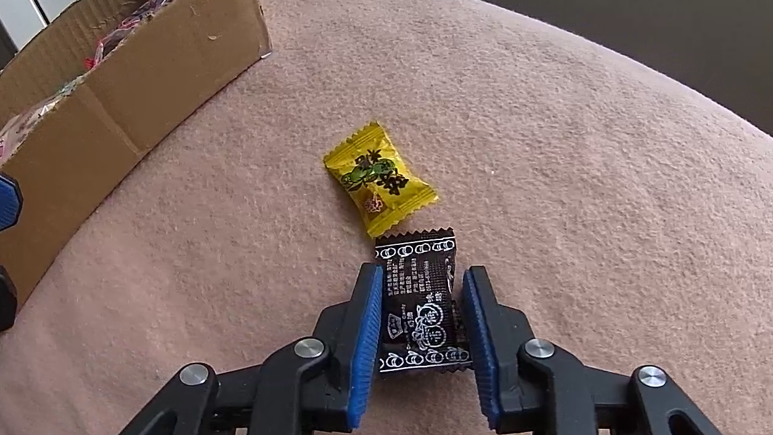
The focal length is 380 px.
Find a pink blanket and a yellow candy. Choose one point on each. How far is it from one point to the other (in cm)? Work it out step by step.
Pink blanket: pixel (623, 209), depth ~ 13.8 cm
Yellow candy: pixel (366, 161), depth ~ 14.8 cm
Offset in the image plane ~ 10.5 cm
Depth offset = 14.8 - 13.8 = 1.0 cm
Distance = sqrt(offset in the image plane**2 + depth offset**2) = sqrt(10.5**2 + 1.0**2) = 10.5 cm
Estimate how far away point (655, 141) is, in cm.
15.6
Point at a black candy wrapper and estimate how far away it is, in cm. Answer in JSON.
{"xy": [421, 323], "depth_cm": 11.2}
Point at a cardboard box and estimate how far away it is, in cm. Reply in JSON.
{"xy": [198, 42], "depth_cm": 15.7}
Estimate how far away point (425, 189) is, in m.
0.137
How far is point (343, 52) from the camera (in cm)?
19.8
